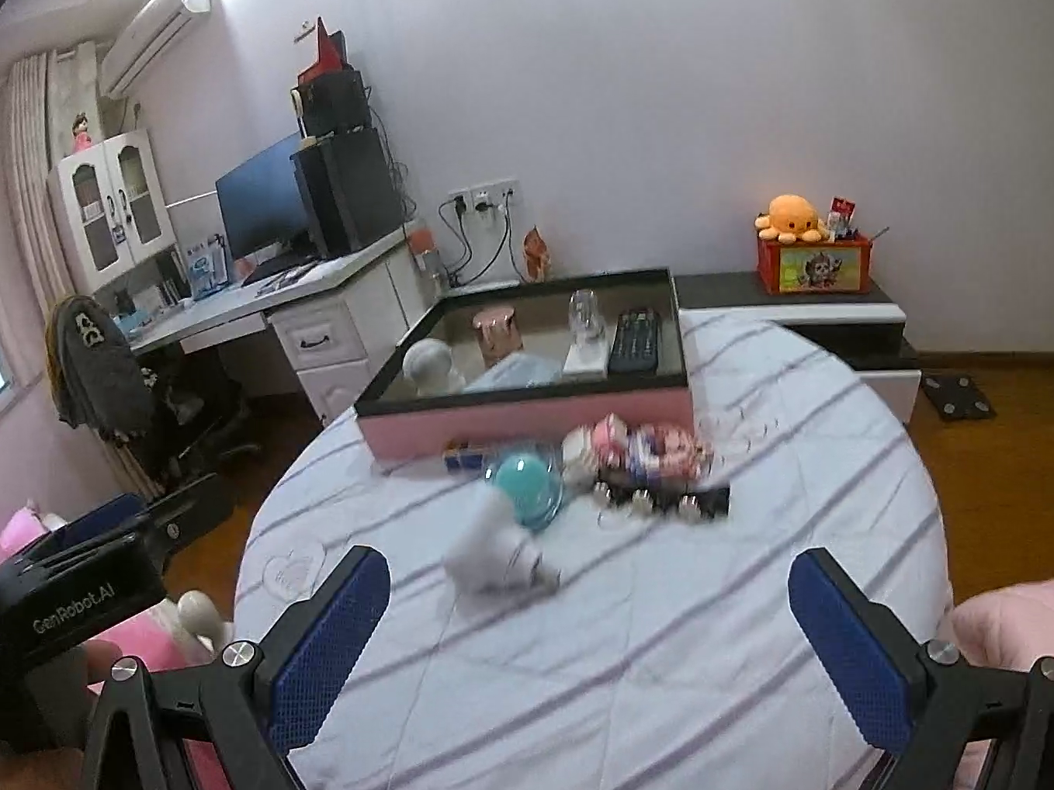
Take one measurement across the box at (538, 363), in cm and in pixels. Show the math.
Actual span ~ 30.4 cm
Edges: (371, 382), (682, 348)
Apparent span = sqrt((682 - 371)**2 + (382 - 348)**2) = 313 px
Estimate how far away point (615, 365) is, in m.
0.427
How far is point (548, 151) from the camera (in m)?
1.329
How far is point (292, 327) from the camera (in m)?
1.177
